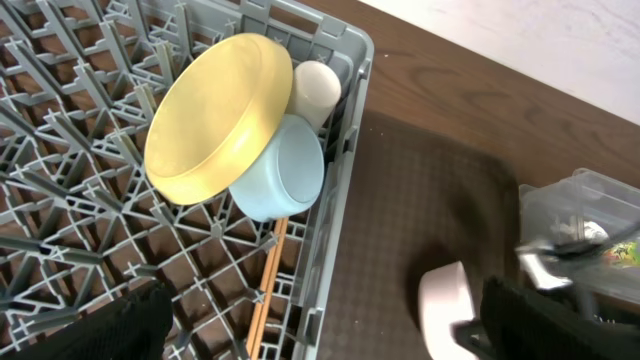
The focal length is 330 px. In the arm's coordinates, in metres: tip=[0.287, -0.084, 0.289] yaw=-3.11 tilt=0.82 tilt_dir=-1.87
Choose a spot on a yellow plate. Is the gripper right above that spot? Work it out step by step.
Yellow plate: pixel (221, 110)
Where the gripper would land: (234, 287)
Gap right in the image ≈ -0.035 m
Gap up in the image ≈ 0.142 m
Image right, in the arm's axes = (cos(yaw), sin(yaw)) = (cos(-3.11), sin(-3.11)) = (-1.000, -0.032)
Image up, in the arm's axes = (-sin(yaw), cos(yaw)) = (0.032, -1.000)
Move = gap right × image right + gap up × image up = -0.035 × (-1.000, -0.032) + 0.142 × (0.032, -1.000) = (0.040, -0.141) m
New position = tip + move = (0.287, -0.084) + (0.040, -0.141) = (0.327, -0.225) m
Distance to move = √(0.040² + (-0.141)²) = 0.147 m
Lined up (within 0.02 m)? 0.147 ≥ 0.02, so no
